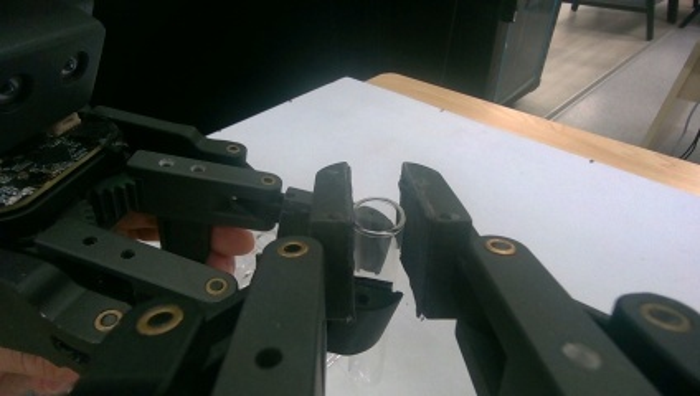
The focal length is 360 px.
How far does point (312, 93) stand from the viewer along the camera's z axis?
58.7 centimetres

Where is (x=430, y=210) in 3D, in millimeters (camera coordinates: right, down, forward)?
(18, 3, 81)

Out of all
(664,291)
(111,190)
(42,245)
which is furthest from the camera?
(664,291)

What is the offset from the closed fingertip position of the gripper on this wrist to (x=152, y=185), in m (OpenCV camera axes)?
(-0.072, -0.011, 0.003)

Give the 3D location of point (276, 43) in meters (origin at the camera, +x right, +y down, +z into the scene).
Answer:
(-0.226, -0.476, 1.104)

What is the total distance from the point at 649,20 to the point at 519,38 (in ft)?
6.550

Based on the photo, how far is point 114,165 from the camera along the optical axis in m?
0.118

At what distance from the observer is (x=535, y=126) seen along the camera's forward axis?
1.638 ft

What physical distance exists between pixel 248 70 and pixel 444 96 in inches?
27.25

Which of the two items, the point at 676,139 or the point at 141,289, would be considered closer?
the point at 141,289

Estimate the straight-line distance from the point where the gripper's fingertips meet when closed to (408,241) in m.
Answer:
0.021

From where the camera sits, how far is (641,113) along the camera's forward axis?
186.8 cm

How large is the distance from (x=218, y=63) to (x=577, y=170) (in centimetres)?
91.3

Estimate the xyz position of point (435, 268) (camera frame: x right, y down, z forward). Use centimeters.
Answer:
(1.9, 1.6, 8.1)

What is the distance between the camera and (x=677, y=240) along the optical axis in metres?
0.308

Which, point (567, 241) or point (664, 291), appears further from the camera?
point (567, 241)

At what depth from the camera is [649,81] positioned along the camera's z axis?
2152mm

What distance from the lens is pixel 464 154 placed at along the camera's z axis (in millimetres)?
426

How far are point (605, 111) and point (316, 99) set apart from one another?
77.32 inches

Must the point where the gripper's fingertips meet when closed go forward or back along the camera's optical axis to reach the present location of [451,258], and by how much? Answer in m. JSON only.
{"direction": "back", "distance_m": 0.032}

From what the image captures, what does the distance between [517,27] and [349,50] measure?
2.443 ft

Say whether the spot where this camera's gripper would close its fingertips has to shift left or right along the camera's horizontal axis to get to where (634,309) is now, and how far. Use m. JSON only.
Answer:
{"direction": "right", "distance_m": 0.038}

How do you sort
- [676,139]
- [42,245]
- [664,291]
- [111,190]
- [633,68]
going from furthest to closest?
[633,68] → [676,139] → [664,291] → [111,190] → [42,245]

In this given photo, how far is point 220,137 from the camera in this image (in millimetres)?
494

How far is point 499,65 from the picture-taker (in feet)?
4.966

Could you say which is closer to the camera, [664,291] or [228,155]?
[228,155]

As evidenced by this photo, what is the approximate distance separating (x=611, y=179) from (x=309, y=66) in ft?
3.473
